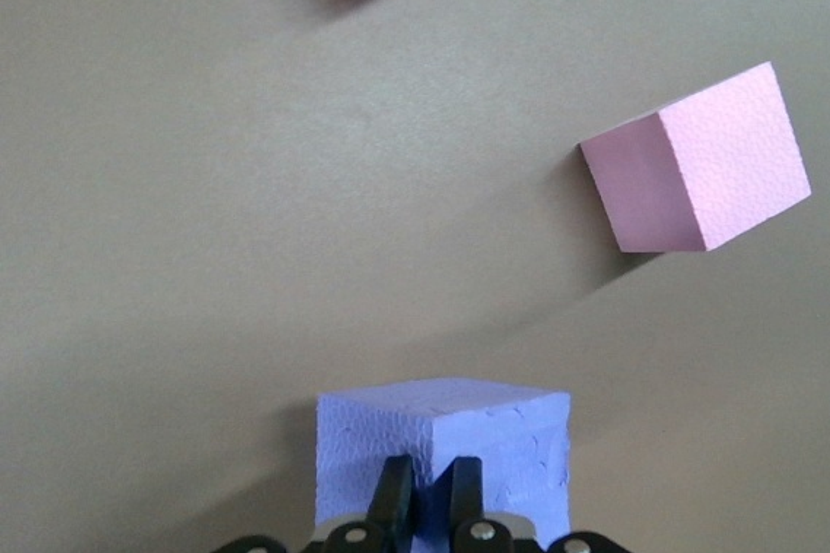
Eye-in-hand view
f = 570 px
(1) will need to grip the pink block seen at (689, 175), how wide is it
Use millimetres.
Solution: 58 millimetres.
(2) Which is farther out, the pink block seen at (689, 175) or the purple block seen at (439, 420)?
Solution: The pink block.
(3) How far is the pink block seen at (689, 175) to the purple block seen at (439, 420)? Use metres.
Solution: 0.137 metres.
